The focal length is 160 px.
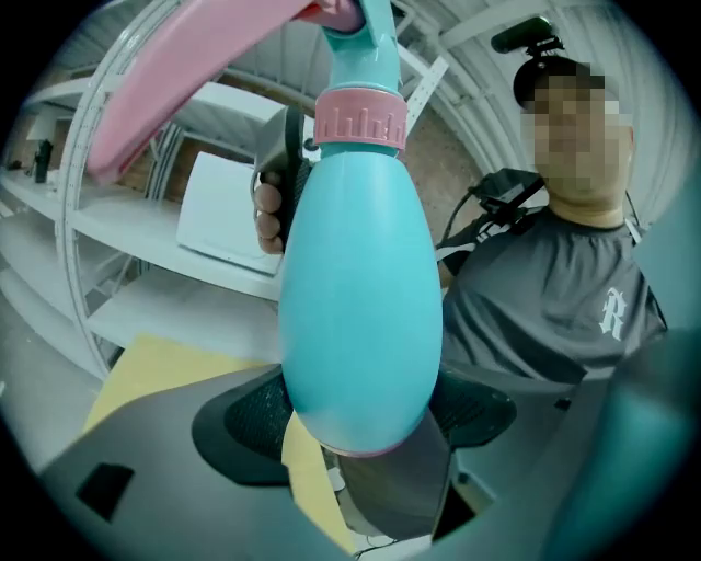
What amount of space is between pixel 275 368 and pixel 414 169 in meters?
1.433

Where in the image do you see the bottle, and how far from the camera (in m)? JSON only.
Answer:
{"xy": [362, 296], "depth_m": 0.046}

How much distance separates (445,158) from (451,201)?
15.14 inches

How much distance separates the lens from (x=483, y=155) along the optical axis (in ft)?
3.630

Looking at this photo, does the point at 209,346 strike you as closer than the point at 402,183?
No

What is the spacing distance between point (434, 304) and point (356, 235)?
35 mm

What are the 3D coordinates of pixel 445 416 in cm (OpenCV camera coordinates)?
(4.3, 6.6, 6.1)

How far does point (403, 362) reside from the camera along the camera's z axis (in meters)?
0.049

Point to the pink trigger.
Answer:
[186,77]

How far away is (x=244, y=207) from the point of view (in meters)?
0.340

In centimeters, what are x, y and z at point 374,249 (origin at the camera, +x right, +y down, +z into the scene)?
(0.5, -0.9, 4.6)

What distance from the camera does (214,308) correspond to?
716 mm

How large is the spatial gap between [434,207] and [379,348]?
153.8 cm

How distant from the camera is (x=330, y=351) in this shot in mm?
50

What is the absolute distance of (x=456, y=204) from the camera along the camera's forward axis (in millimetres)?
1345

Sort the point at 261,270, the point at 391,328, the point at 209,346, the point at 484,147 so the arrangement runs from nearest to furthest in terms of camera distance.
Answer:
the point at 391,328 < the point at 261,270 < the point at 209,346 < the point at 484,147

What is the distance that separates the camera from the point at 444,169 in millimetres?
1157

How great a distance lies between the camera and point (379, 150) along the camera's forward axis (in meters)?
0.047
